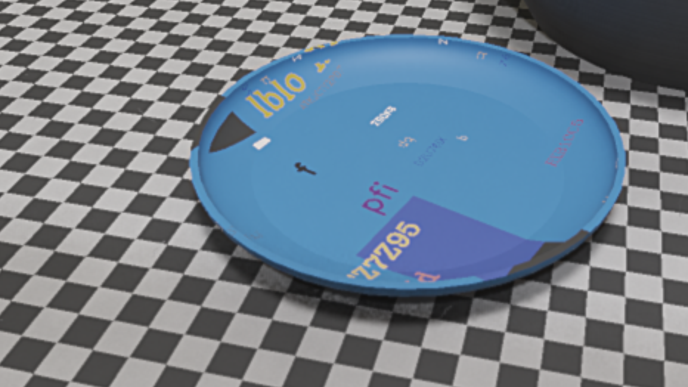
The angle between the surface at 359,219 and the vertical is 90°.
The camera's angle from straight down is 51°.
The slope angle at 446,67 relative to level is 27°.
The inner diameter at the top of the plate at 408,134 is 15.5 centimeters.
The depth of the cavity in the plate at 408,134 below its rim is 1.3 centimeters.
